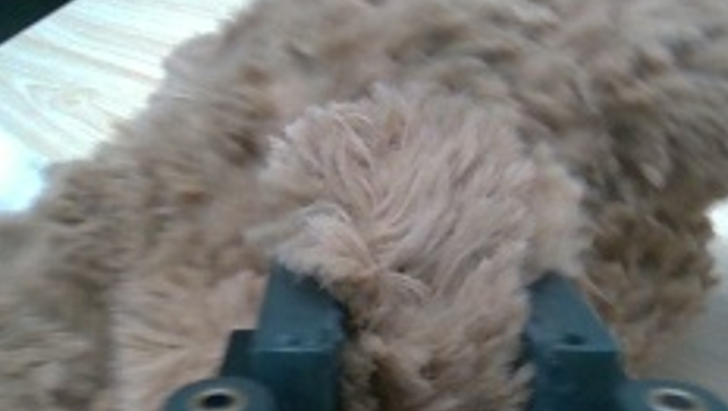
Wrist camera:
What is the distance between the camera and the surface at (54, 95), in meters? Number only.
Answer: 0.438
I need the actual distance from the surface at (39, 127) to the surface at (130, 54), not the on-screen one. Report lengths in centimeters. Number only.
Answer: 8.0
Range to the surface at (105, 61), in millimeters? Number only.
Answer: 457
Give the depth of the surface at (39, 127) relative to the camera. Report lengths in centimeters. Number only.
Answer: 41.0
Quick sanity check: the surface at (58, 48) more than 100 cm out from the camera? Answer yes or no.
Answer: No
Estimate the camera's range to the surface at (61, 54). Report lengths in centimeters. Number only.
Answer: 49.1
